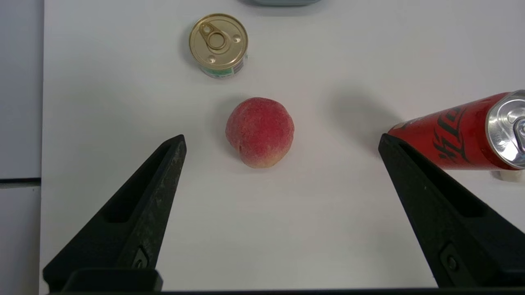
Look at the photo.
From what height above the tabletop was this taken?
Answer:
0.318 metres
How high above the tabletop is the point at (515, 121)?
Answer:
0.146 metres
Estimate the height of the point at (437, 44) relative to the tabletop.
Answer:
0.000 metres
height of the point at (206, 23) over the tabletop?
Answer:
0.038 metres
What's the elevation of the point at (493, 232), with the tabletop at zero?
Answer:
0.247 metres
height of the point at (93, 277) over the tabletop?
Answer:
0.257 metres
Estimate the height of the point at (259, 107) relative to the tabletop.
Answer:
0.069 metres
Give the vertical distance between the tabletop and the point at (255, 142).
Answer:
0.073 metres
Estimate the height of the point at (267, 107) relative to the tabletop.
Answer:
0.068 metres
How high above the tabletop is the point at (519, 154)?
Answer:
0.147 metres
